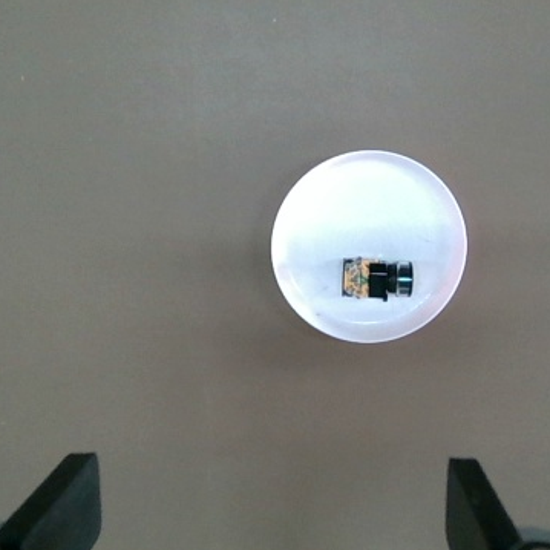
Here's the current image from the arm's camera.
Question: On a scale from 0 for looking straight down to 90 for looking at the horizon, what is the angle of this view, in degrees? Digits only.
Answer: 13

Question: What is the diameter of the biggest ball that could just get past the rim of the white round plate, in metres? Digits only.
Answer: 0.17

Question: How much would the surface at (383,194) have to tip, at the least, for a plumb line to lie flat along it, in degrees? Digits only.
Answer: 85

